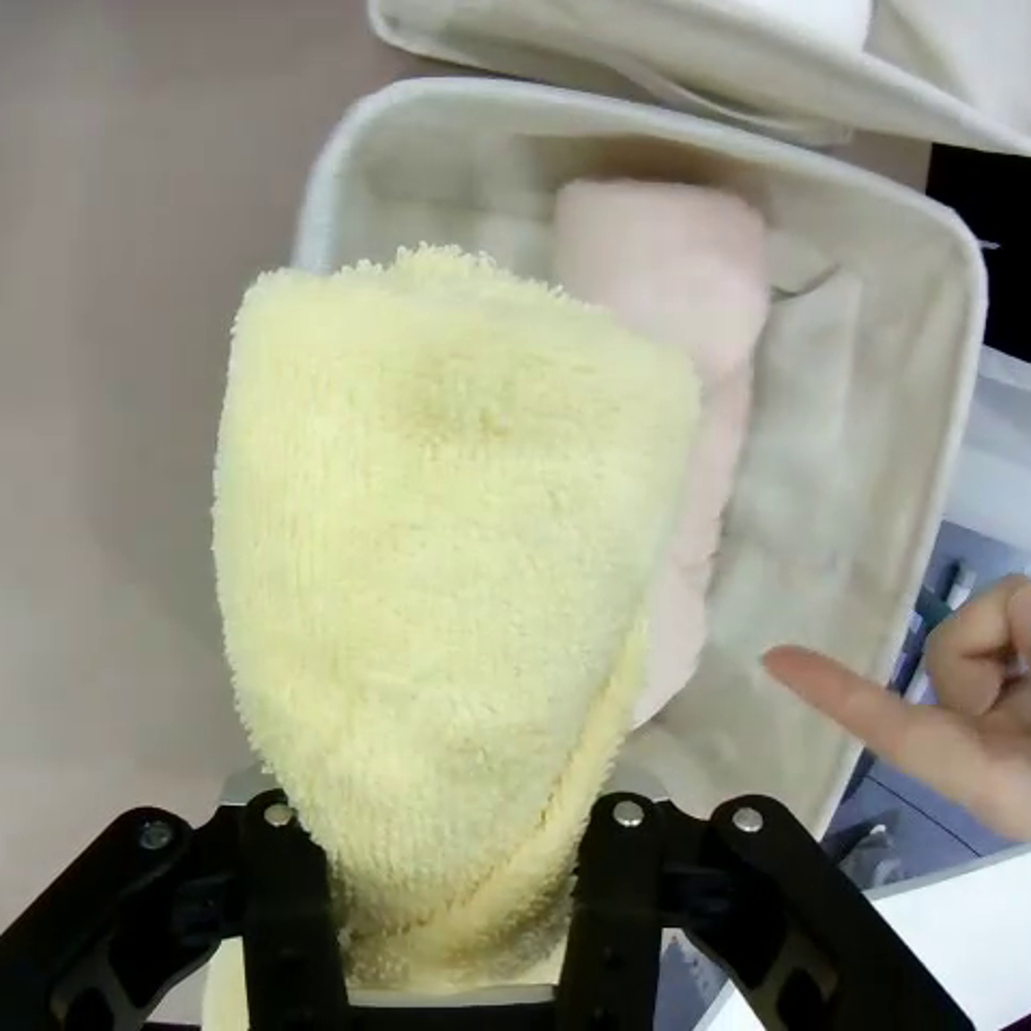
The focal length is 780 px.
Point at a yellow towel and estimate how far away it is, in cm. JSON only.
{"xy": [445, 602], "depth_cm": 10.0}
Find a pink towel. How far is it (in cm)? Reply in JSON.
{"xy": [684, 293], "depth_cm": 23.0}
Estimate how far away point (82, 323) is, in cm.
28.1
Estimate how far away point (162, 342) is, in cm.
29.0
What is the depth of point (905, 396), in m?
0.264
